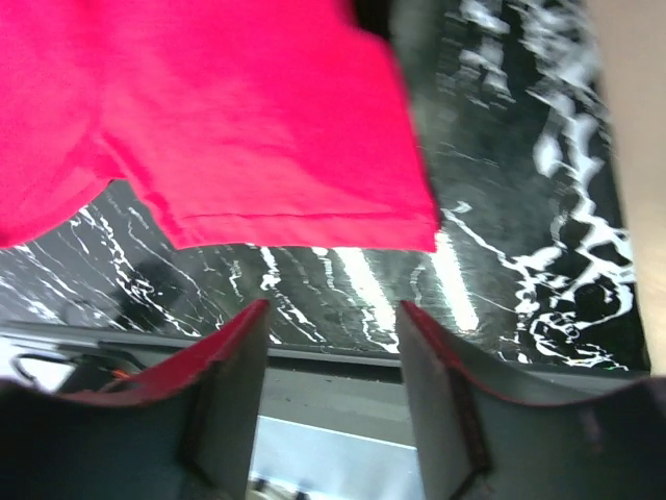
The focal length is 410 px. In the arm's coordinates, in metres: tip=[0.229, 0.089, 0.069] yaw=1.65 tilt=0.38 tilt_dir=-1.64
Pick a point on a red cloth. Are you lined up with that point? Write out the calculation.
Red cloth: pixel (251, 117)
Going straight down, the gripper lands at: (382, 204)
Gap right in the picture ≈ -0.062 m
Gap up in the picture ≈ 0.034 m
Picture right, in the arm's axes = (cos(yaw), sin(yaw)) = (cos(1.65), sin(1.65)) = (-0.079, 0.997)
Picture up, in the arm's axes = (-sin(yaw), cos(yaw)) = (-0.997, -0.079)
Move = gap right × picture right + gap up × picture up = -0.062 × (-0.079, 0.997) + 0.034 × (-0.997, -0.079) = (-0.029, -0.065) m
Goal = tip + move = (0.229, 0.089) + (-0.029, -0.065) = (0.200, 0.024) m
Distance to move = √((-0.029)² + (-0.065)²) = 0.071 m
Lined up (within 0.02 m)? 0.071 ≥ 0.02, so no
